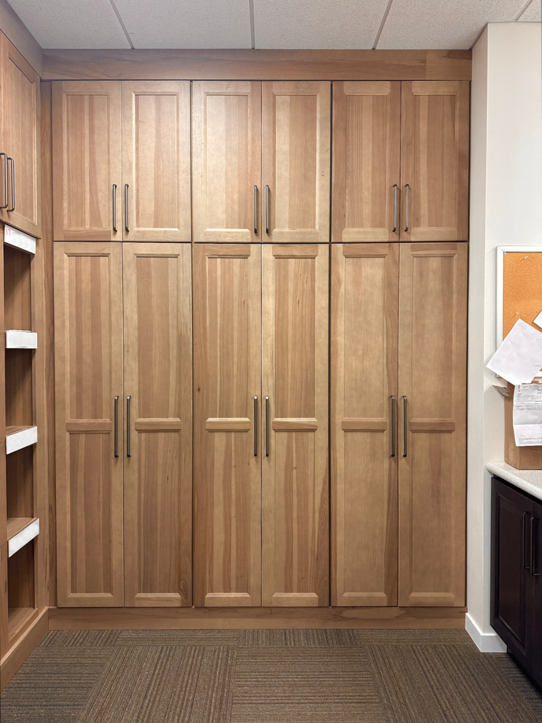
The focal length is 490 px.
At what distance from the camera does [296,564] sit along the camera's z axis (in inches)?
98.0

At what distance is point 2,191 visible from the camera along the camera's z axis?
80.7 inches

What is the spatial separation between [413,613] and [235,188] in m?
2.32

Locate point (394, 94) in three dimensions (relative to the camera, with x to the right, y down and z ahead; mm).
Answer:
(613, -1319, 2445)

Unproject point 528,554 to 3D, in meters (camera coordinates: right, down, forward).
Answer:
(1.04, 0.78, 1.99)

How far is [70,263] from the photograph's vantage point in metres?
2.46

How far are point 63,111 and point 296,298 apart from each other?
1468 millimetres

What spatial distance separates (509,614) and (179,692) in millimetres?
1440

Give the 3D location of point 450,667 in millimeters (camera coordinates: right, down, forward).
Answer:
(796, 1353, 2186)

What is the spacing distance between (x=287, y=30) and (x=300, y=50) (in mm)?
164

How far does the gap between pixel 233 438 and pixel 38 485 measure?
0.97 meters

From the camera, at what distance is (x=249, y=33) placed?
2.29 m

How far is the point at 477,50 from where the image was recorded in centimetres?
237

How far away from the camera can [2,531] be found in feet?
6.72

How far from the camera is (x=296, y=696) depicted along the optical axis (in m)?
2.01

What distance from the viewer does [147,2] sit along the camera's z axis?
2.07 meters

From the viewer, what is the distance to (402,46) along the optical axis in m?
2.39

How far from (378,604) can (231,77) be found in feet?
8.93
